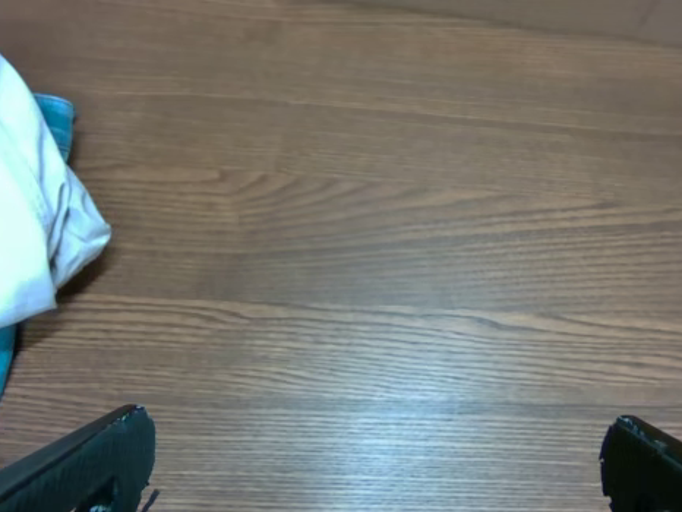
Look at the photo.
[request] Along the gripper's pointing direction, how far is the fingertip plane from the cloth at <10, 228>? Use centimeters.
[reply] 18.9
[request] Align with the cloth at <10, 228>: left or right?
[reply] left
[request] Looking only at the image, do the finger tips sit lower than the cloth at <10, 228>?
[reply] yes
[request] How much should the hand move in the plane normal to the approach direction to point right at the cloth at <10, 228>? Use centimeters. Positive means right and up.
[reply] -22.0, -3.2
